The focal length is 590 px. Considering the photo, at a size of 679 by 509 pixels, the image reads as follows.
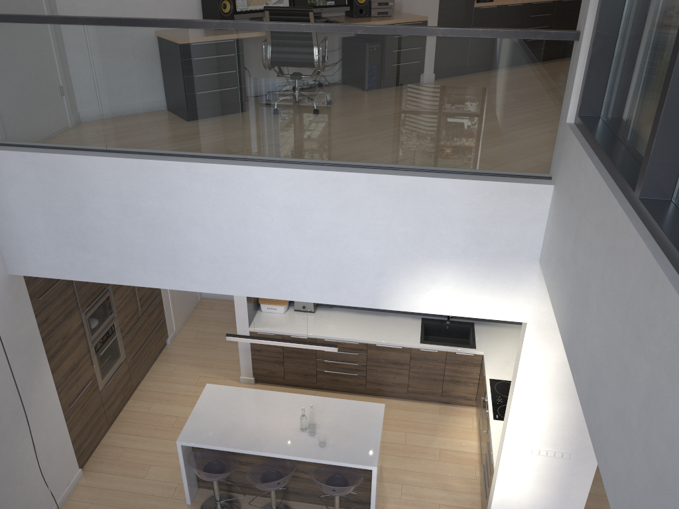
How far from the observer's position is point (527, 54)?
3449 millimetres

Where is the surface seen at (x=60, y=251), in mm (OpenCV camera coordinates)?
(-2158, -23, 4540)

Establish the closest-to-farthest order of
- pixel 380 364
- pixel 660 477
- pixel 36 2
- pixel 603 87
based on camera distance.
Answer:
pixel 660 477 → pixel 603 87 → pixel 36 2 → pixel 380 364

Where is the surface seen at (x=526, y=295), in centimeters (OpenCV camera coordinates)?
(130, 29, 409)

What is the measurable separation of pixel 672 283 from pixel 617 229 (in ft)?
1.97

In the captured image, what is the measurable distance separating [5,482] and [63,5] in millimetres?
4080

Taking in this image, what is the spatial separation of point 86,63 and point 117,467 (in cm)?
422

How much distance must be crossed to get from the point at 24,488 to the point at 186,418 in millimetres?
1922

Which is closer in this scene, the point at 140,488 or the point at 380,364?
the point at 140,488

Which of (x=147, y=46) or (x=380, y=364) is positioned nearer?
(x=147, y=46)

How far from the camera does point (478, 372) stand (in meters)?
6.69

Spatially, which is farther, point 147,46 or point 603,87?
point 147,46

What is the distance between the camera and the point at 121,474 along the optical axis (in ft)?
19.9

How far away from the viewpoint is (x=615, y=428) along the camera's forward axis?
228 cm

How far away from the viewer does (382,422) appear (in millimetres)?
5590

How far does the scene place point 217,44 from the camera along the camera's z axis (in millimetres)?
3701

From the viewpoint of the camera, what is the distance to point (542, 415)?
15.0 ft

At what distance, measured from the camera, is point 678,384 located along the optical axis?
5.83 ft

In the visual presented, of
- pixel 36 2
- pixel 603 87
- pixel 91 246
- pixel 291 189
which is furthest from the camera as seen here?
pixel 36 2

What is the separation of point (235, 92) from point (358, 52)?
0.85m

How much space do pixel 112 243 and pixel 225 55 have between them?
169 centimetres

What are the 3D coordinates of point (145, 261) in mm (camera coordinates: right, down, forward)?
(-1471, 53, 4458)

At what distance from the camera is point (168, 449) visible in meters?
6.37
